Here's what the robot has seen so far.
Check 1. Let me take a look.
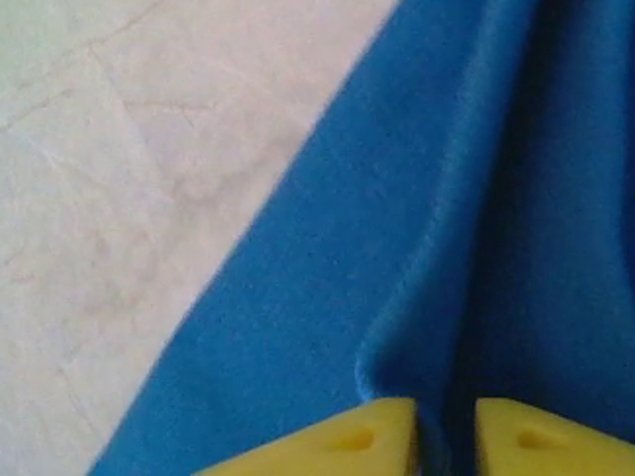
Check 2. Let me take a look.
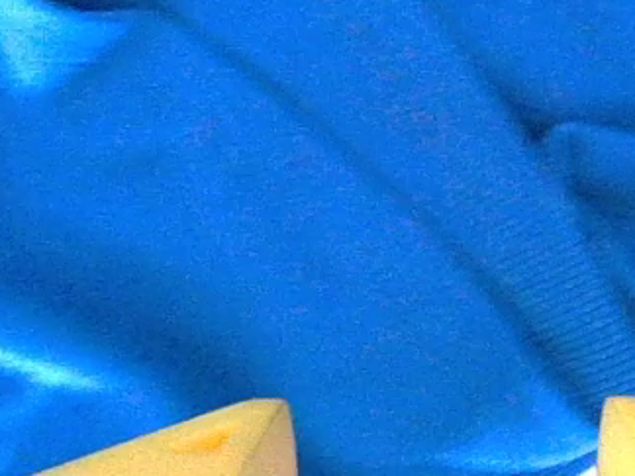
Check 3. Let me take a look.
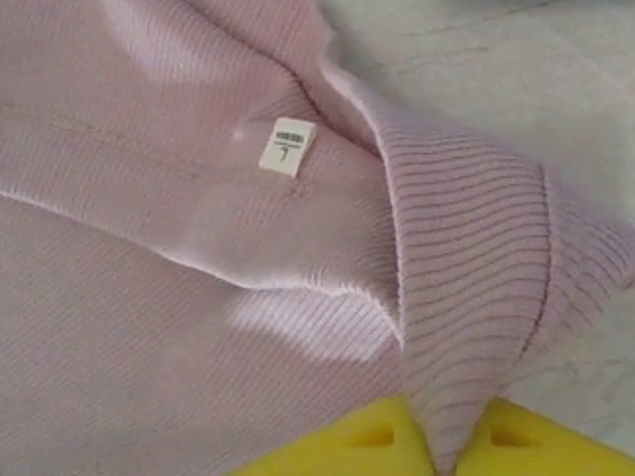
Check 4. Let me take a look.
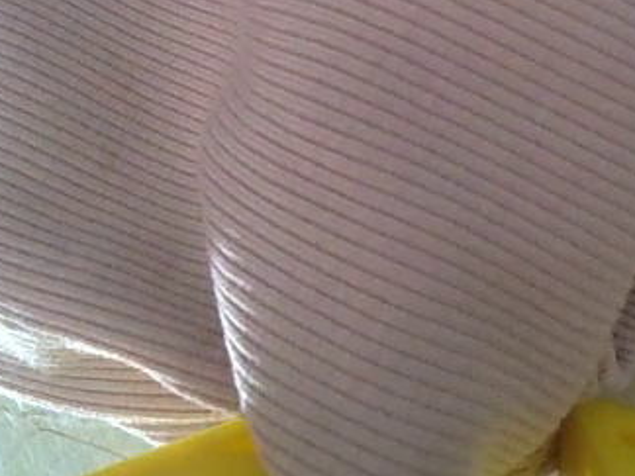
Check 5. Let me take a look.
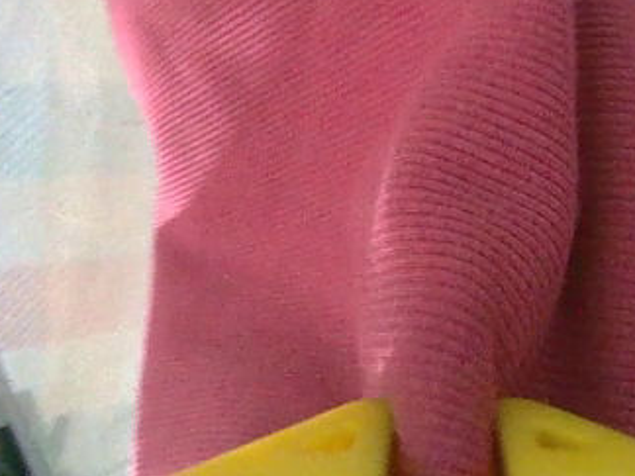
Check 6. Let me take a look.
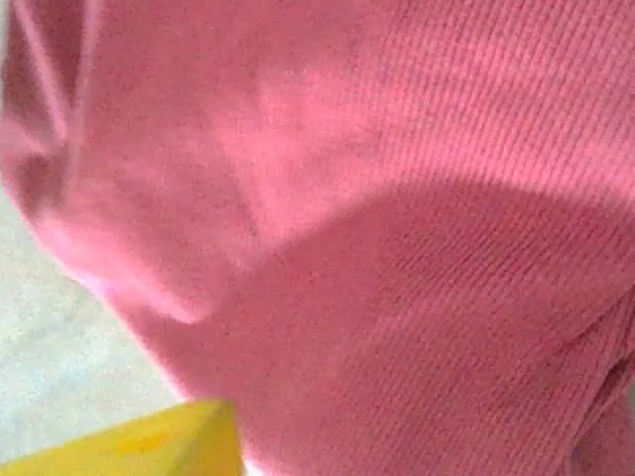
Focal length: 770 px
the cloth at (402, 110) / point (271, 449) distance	9 cm
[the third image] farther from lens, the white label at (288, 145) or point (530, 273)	the white label at (288, 145)
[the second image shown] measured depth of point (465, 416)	16 cm
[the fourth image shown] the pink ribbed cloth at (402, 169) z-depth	7 cm
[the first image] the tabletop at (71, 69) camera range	18 cm
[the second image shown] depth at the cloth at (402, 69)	15 cm
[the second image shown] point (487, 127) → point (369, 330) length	5 cm
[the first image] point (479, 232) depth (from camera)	11 cm
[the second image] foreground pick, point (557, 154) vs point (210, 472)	point (210, 472)
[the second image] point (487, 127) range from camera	15 cm
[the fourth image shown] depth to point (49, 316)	11 cm
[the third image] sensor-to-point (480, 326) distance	9 cm
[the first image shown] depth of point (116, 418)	18 cm
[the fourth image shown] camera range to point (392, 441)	7 cm
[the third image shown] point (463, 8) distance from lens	17 cm
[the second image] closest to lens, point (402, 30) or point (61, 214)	point (402, 30)
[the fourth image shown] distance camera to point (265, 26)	8 cm
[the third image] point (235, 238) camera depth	18 cm
